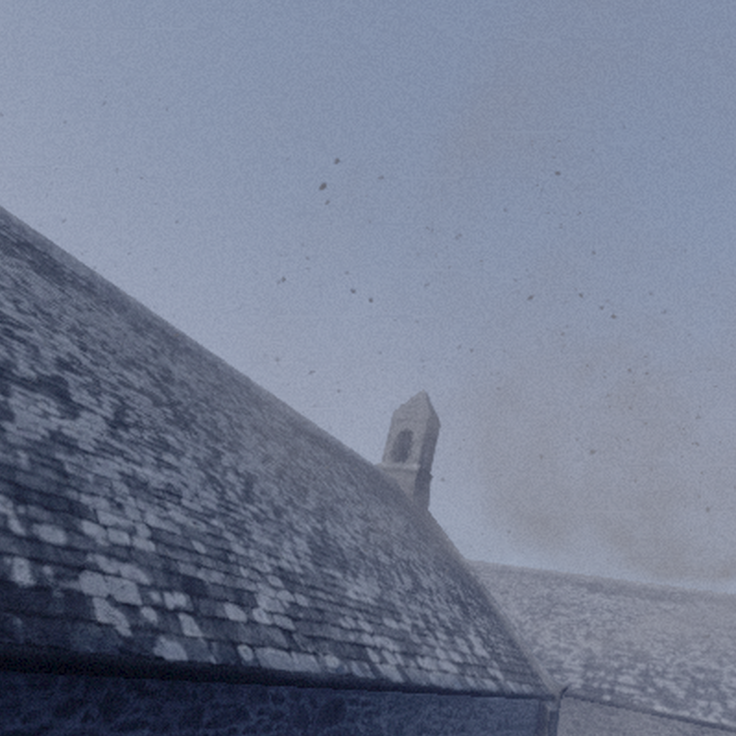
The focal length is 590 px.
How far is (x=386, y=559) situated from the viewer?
14041 mm

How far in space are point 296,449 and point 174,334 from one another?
12.7 ft

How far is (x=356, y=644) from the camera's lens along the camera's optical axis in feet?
30.9

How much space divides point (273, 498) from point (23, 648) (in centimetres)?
648

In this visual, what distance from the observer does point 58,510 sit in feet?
21.2

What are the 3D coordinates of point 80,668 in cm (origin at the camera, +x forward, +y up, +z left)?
(523, -256, 237)

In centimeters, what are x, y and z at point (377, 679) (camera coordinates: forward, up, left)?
(897, -488, -19)

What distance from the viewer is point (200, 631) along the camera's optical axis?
6664 mm

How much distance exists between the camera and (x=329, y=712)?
326 inches

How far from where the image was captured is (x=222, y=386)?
14.5 m

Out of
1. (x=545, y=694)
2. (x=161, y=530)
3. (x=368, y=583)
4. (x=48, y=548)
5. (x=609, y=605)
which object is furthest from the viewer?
(x=609, y=605)

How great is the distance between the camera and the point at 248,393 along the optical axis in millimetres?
15729

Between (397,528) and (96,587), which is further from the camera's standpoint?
(397,528)

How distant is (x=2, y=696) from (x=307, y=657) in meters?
3.87

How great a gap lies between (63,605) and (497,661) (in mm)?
12927

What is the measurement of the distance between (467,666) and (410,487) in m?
9.46

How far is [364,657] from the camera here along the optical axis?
30.4 feet

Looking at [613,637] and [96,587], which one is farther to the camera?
[613,637]

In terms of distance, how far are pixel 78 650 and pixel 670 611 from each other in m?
31.2

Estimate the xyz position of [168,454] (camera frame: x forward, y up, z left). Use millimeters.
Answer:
(9355, -1360, 2904)

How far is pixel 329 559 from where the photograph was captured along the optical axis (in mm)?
11186

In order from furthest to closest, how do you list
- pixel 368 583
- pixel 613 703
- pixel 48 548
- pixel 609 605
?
pixel 609 605, pixel 613 703, pixel 368 583, pixel 48 548

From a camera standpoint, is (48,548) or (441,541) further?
(441,541)
